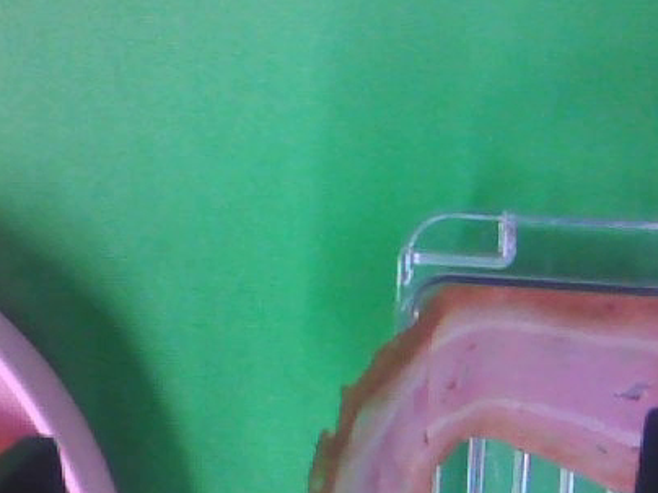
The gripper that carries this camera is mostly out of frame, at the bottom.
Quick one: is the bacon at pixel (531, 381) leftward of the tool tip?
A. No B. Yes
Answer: A
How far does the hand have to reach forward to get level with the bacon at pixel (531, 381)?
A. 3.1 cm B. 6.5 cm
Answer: B
